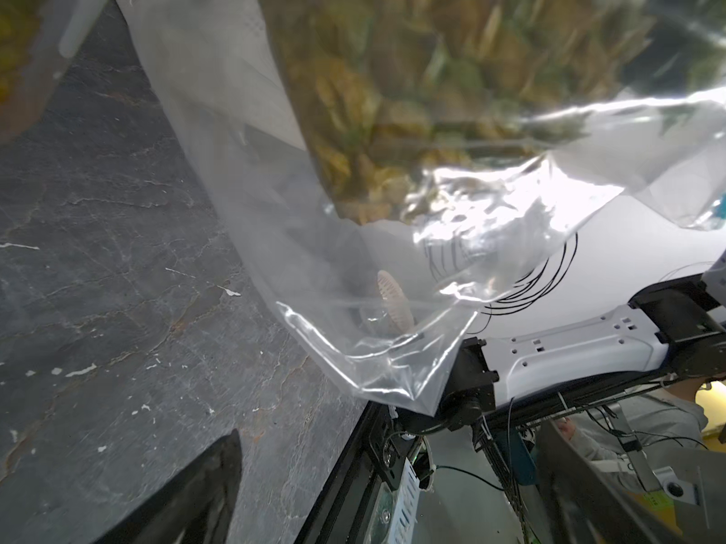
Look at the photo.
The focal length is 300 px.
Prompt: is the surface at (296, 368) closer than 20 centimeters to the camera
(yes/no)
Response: No

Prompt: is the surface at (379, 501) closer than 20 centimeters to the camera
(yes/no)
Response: No

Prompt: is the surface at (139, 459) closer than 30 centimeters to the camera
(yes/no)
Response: Yes

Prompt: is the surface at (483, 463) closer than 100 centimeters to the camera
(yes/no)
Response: Yes

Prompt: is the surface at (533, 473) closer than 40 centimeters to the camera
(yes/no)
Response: No

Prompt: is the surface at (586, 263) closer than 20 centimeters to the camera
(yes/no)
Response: No

